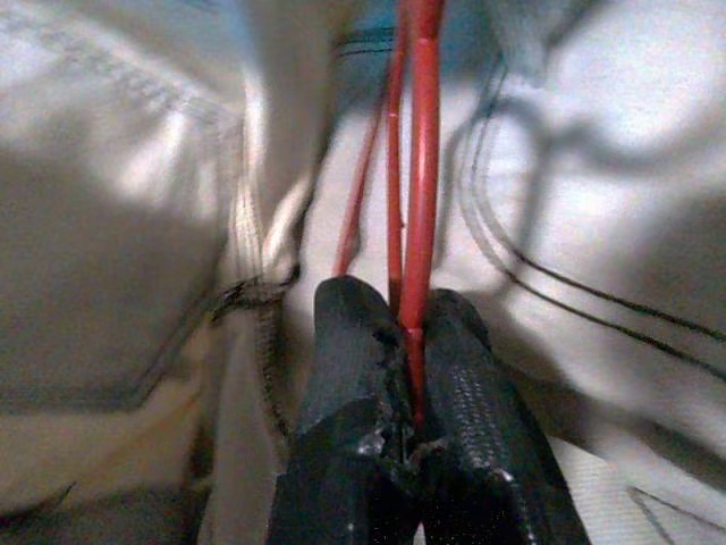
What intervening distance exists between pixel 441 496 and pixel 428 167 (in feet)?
0.16

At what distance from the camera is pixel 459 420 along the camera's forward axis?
6.1 cm

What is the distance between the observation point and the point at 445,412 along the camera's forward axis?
62 mm

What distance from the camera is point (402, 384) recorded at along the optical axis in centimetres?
6.3

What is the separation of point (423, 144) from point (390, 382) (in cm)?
3.8

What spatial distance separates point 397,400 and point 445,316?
0.069 ft

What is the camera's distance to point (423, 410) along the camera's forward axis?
6.4 cm

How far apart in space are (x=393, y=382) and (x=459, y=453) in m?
0.01

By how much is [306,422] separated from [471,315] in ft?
0.11

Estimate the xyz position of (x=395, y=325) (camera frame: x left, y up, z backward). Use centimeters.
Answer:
(-0.5, -0.9, -7.3)

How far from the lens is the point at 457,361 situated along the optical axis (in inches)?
2.68

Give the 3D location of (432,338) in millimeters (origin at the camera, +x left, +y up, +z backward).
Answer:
(-11, -11, -73)

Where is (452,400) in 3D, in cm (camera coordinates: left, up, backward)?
(-1.2, -1.8, -6.3)

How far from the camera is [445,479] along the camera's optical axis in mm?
59

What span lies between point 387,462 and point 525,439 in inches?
0.73

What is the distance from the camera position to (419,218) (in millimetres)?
78

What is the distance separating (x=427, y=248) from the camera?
0.260ft

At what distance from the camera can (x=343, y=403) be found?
2.45 inches
